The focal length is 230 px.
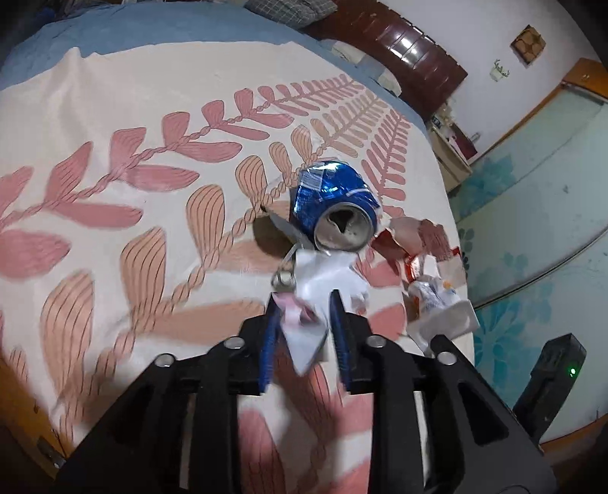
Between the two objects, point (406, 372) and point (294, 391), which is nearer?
point (406, 372)

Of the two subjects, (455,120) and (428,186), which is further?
(455,120)

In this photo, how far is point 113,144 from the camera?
5.83 inches

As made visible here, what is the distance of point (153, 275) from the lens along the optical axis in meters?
0.121

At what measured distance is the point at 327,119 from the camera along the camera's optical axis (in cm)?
42.1

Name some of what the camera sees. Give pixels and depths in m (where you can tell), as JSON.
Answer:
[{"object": "crushed blue can", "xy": [334, 201], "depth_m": 0.200}, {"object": "bedspread", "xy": [113, 171], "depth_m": 0.140}, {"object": "crumpled white paper", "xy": [315, 288]}]

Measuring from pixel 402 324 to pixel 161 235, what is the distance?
0.694 feet

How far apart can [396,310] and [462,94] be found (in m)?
2.090

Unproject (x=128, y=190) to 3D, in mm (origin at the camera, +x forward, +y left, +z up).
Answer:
(142, 137, 42)

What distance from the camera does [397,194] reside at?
386mm

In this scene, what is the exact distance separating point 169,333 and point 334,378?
0.327 ft

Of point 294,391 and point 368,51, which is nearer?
point 294,391

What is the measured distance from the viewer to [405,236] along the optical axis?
0.218 meters

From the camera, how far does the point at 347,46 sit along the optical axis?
46.53 inches

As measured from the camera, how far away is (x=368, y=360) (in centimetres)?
7.5

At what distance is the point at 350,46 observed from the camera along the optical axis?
3.907ft

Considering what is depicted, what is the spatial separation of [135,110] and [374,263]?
1.045 ft

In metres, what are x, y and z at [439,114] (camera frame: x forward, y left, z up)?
(1.419, -1.066, 1.029)
